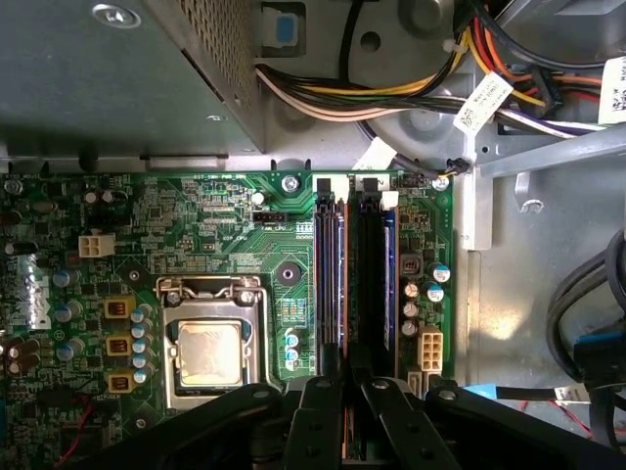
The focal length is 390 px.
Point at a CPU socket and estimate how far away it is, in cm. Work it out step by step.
Location: (213, 313)
Edges: (162, 344), (265, 339)
Apparent size = √((265 − 162)² + (344 − 339)²) = 103 px
True size ≈ 4.9 cm
Depth = focal length × true size ÷ apparent size = 390 × 4.9 ÷ 103 = 18.6 cm
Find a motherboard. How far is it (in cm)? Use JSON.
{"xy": [159, 293], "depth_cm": 18.4}
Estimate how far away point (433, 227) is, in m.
0.19
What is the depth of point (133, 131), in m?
0.14
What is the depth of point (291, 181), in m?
0.18
